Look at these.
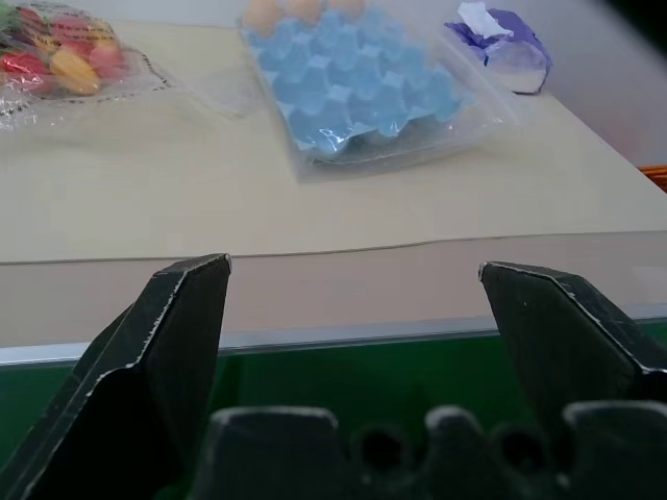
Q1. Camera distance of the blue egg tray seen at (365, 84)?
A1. Approximately 339 millimetres.

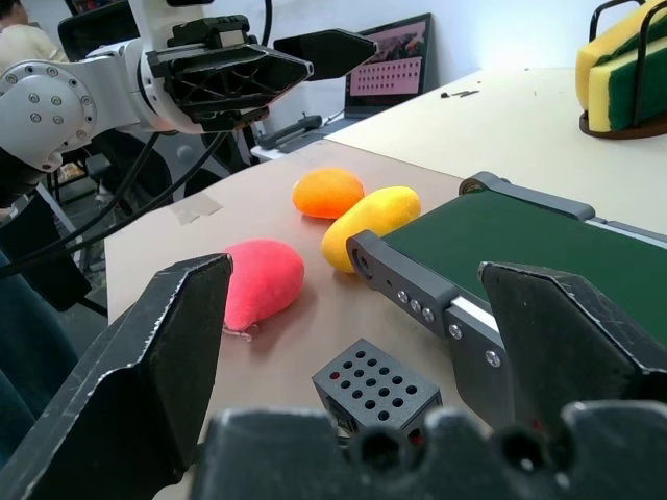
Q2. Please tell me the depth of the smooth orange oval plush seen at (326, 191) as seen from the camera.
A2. Approximately 433 millimetres.

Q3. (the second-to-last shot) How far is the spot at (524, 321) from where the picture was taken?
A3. Approximately 84 millimetres.

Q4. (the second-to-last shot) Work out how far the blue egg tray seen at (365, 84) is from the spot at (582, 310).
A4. Approximately 309 millimetres.

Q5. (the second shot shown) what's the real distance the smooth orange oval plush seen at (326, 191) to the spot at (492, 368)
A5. Approximately 287 millimetres.

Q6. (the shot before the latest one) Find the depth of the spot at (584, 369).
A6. Approximately 66 millimetres.

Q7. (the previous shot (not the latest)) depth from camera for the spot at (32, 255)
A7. Approximately 221 millimetres.

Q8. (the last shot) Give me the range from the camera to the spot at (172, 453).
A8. Approximately 66 millimetres.

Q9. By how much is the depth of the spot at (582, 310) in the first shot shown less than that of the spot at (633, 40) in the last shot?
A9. 337 millimetres.

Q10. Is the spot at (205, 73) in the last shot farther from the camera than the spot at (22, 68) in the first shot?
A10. No.

